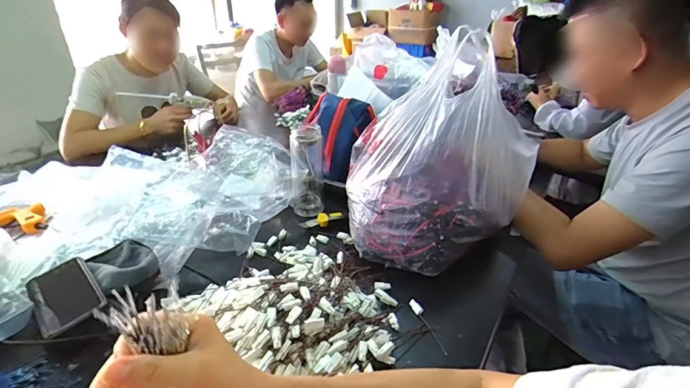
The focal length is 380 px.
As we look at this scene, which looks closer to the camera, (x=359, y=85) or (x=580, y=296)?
(x=580, y=296)

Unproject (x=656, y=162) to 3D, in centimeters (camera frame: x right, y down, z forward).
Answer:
(51.1, -5.1, 62.1)

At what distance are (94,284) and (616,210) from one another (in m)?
0.843

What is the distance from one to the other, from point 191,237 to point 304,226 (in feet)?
0.682

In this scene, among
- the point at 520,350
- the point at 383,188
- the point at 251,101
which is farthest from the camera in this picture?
the point at 251,101

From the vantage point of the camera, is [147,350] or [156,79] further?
[156,79]

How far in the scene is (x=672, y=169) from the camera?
0.603 m

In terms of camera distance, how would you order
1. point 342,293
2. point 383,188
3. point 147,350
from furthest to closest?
1. point 383,188
2. point 342,293
3. point 147,350

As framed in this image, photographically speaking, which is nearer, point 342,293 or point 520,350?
point 342,293

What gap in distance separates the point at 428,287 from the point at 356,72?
2.127ft

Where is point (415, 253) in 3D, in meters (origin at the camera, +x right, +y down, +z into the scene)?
(0.114, 0.097, 0.617)

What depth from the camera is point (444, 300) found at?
24.56 inches

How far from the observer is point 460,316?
614mm

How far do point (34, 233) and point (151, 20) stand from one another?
730mm

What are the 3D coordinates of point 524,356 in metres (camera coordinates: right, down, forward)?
(0.520, 0.473, 1.101)

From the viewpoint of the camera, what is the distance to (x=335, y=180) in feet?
2.745

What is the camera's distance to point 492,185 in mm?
644

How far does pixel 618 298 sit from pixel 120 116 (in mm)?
1485

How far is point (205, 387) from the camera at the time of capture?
0.266 meters

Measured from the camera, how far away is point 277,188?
0.822 meters

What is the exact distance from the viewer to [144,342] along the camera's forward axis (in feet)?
0.856

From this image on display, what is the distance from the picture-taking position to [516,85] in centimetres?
163.6

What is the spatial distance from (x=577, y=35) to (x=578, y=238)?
15.46 inches
